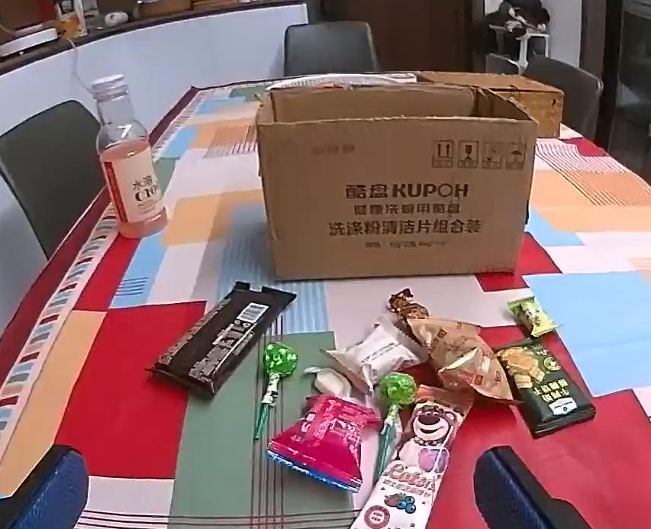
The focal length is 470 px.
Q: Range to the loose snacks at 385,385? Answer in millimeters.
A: 297 mm
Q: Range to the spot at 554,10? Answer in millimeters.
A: 1944 mm
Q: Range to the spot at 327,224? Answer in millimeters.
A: 397 mm
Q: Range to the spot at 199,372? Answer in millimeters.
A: 322 mm
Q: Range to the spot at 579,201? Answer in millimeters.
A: 571 mm
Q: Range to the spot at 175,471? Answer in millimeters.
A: 266 mm
